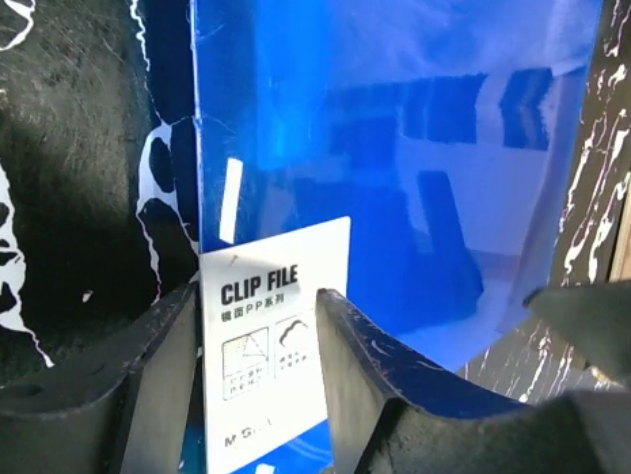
Question: By how much should the gripper move forward to bring its tips level with the white sticker @ (280, 311), in m? Just the number.
Answer: 0.008

Question: Sideways adjustment for the white sticker @ (280, 311), in m?
Answer: right: 0.008

